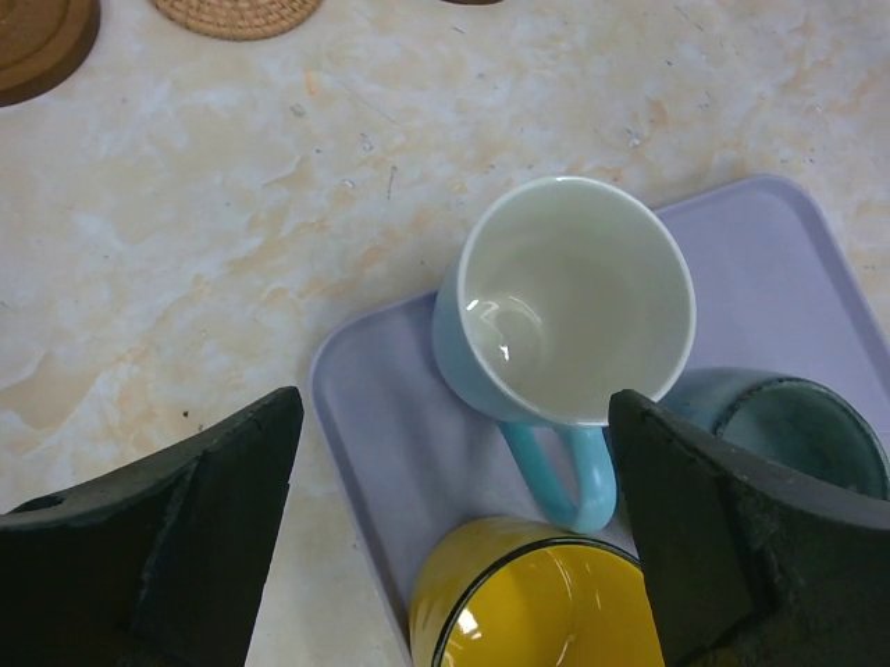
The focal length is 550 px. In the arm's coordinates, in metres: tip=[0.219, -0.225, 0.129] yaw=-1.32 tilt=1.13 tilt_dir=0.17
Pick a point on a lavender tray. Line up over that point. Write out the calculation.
Lavender tray: at (377, 417)
Going straight down, the gripper lands at: (416, 434)
Error right in the image ≈ -0.019 m
Error up in the image ≈ 0.008 m
Image right, in the arm's axes = (cos(yaw), sin(yaw)) = (cos(-1.32), sin(-1.32)) = (0.248, -0.969)
Image up, in the arm's axes = (-sin(yaw), cos(yaw)) = (0.969, 0.248)
Move = error right · image right + error up · image up = -0.019 · (0.248, -0.969) + 0.008 · (0.969, 0.248) = (0.003, 0.020) m
Target = tip + move = (0.219, -0.225) + (0.003, 0.020) = (0.222, -0.205) m
Length of the move = √(0.003² + 0.020²) = 0.02022 m
Lined up before the move (within 0.02 m)? 0.02022 ≥ 0.02, so no
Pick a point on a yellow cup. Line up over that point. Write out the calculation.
Yellow cup: at (543, 598)
Going straight down, the gripper lands at: (416, 434)
Error right in the image ≈ 0.058 m
Error up in the image ≈ -0.072 m
Image right, in the arm's axes = (cos(yaw), sin(yaw)) = (cos(-1.32), sin(-1.32)) = (0.248, -0.969)
Image up, in the arm's axes = (-sin(yaw), cos(yaw)) = (0.969, 0.248)
Move = error right · image right + error up · image up = 0.058 · (0.248, -0.969) + (-0.072) · (0.969, 0.248) = (-0.055, -0.074) m
Target = tip + move = (0.219, -0.225) + (-0.055, -0.074) = (0.164, -0.299) m
Length of the move = √((-0.055)² + (-0.074)²) = 0.092 m
Lined up before the move (within 0.02 m)? 0.092 ≥ 0.02, so no
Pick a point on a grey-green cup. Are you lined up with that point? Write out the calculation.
Grey-green cup: at (793, 432)
Going straight down, the gripper lands at: (416, 434)
Error right in the image ≈ 0.160 m
Error up in the image ≈ -0.001 m
Image right, in the arm's axes = (cos(yaw), sin(yaw)) = (cos(-1.32), sin(-1.32)) = (0.248, -0.969)
Image up, in the arm's axes = (-sin(yaw), cos(yaw)) = (0.969, 0.248)
Move = error right · image right + error up · image up = 0.160 · (0.248, -0.969) + (-0.001) · (0.969, 0.248) = (0.039, -0.155) m
Target = tip + move = (0.219, -0.225) + (0.039, -0.155) = (0.258, -0.380) m
Length of the move = √(0.039² + (-0.155)²) = 0.160 m
Lined up (within 0.02 m)? 0.160 ≥ 0.02, so no
